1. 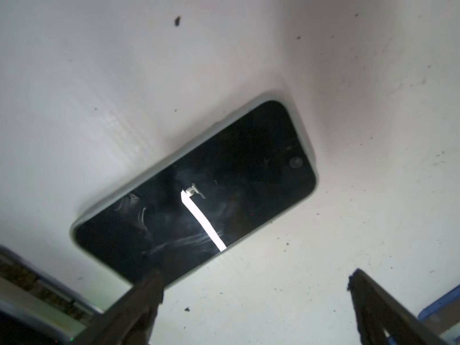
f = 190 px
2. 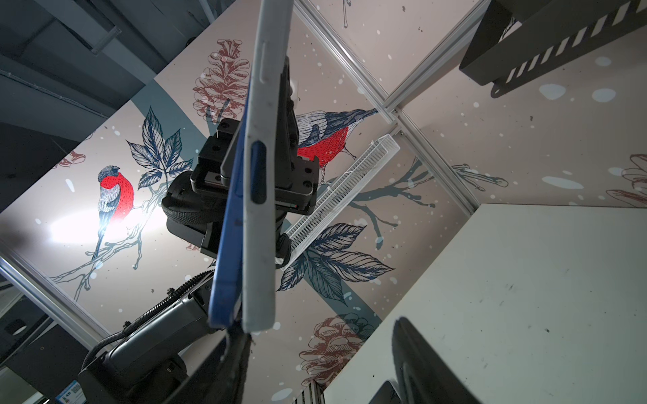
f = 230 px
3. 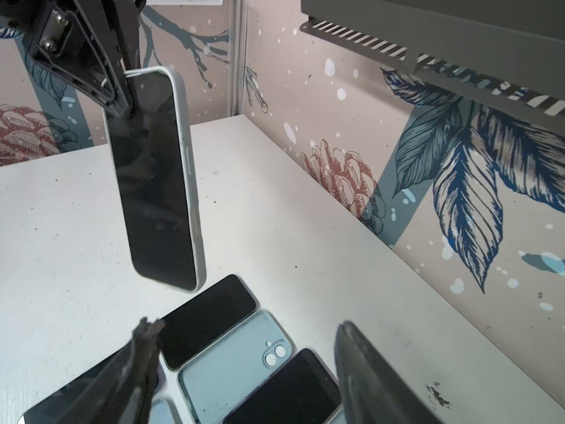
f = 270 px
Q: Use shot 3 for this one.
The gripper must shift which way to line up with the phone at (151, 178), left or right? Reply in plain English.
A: Left.
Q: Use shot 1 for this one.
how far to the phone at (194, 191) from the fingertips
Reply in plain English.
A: Approximately 5.8 centimetres.
